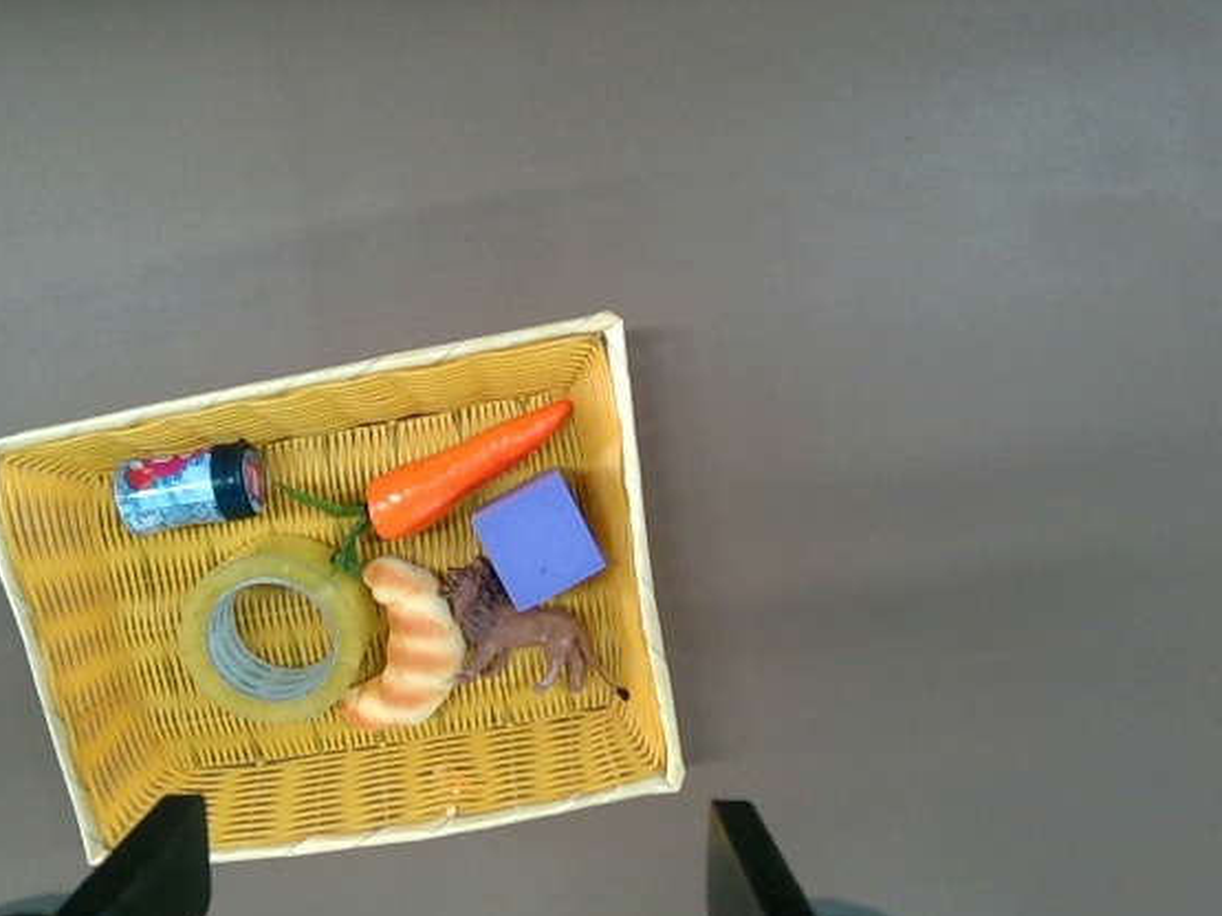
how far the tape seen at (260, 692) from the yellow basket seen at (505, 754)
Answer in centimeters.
~16.4 centimeters
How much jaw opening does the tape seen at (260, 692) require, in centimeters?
~11.9 centimeters
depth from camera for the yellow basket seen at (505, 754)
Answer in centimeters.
~56.6 centimeters
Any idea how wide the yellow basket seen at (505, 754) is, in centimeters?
~38.5 centimeters
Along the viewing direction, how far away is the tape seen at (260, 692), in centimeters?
~54.1 centimeters
